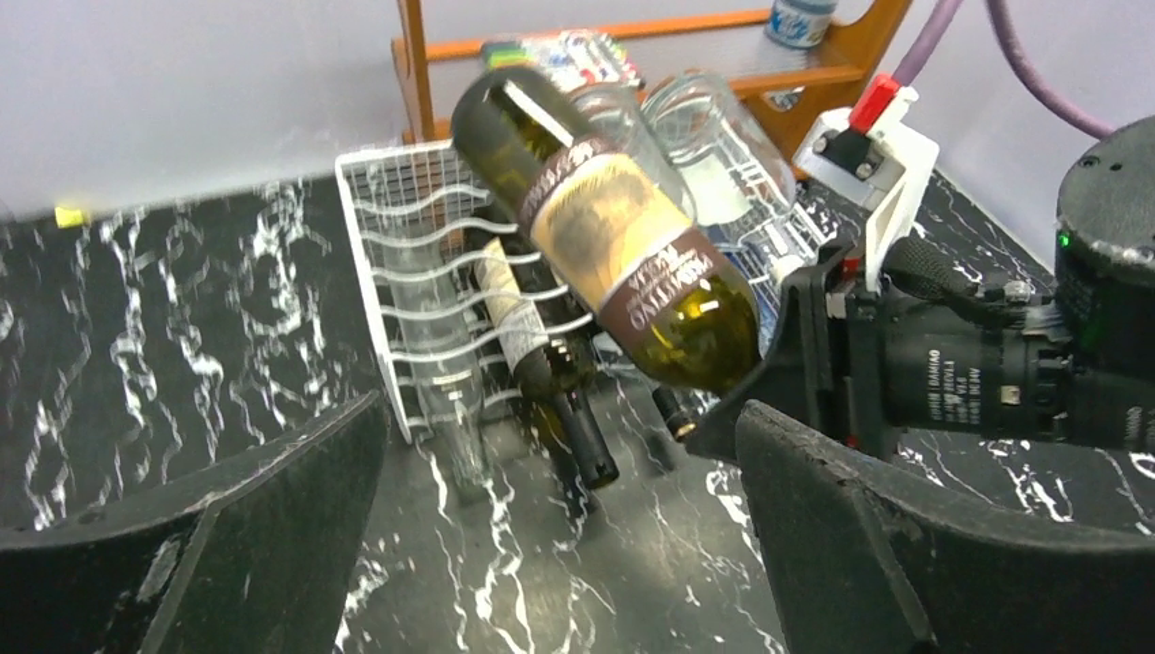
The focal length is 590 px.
Prompt: So how far is the brown label located at (676, 269) from the rack located at (763, 68) in mm? A rough figure will do.
Response: roughly 465 millimetres

Prompt: the rack located at (763, 68) or the wine bottle located at (627, 251) nearer to camera
Response: The wine bottle sits closer.

Prompt: Report the longest visible dimension of the brown label located at (676, 269). Answer in mm. A rough figure will do.
Response: It measures roughly 68 millimetres.

Prompt: Before I do anything, I need to know how wide the brown label located at (676, 269) is. Answer in mm. A rough figure will do.
Response: Around 25 millimetres across.

Prompt: The white label located at (719, 198) is how far from the camera in mm? A rough figure will do.
Response: 505 millimetres from the camera.

